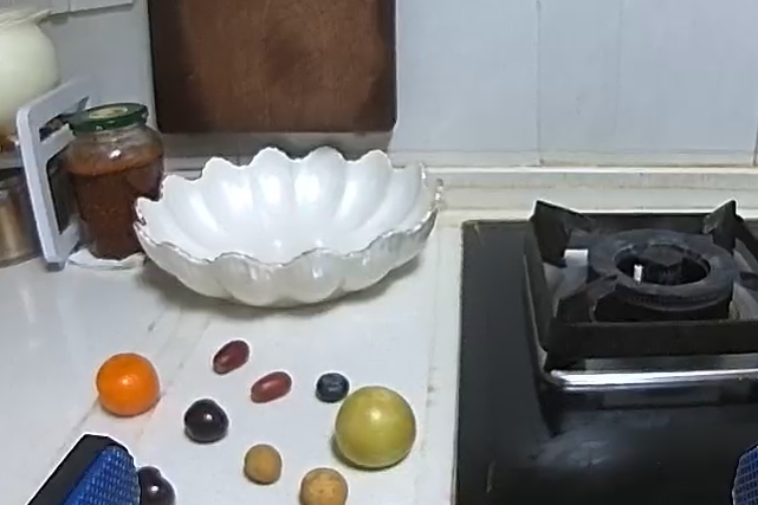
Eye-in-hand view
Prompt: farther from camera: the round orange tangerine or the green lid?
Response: green lid

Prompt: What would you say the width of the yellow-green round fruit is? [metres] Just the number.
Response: 0.049

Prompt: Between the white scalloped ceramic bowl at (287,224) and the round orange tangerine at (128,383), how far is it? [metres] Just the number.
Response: 0.321

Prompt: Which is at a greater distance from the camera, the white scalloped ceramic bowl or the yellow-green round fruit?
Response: white scalloped ceramic bowl

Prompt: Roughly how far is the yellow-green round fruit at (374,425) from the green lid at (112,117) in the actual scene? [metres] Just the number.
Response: 0.433

